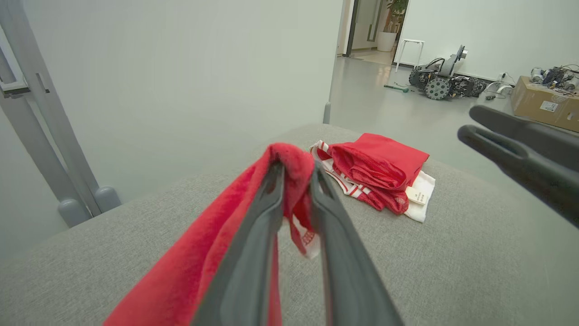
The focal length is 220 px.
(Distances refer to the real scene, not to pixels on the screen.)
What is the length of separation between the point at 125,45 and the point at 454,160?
1.67 metres

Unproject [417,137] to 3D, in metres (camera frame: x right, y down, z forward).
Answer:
(0.983, -0.133, 1.681)

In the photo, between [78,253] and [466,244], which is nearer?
[78,253]

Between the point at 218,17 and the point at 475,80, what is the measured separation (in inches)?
119.50

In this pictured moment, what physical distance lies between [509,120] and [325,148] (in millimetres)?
240

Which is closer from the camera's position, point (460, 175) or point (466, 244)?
point (466, 244)

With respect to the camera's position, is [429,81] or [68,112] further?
[429,81]

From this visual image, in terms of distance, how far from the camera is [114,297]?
187 millimetres

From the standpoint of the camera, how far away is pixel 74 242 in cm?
23.7

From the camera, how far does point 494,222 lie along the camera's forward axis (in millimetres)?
312

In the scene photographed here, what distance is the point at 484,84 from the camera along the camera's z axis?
2538mm

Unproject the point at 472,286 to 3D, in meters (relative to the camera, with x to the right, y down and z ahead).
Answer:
(0.200, 0.144, 0.229)

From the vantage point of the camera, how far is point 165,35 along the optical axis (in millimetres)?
486

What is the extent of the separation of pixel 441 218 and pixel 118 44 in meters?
0.66

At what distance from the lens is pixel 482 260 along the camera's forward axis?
25.9cm

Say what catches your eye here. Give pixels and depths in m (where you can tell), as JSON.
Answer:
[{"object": "cardboard box", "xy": [542, 104]}, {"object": "wheeled machine", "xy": [445, 79], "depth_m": 2.423}, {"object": "cloth", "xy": [217, 235]}]

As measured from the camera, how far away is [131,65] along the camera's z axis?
0.46 meters

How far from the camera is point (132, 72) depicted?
0.47m
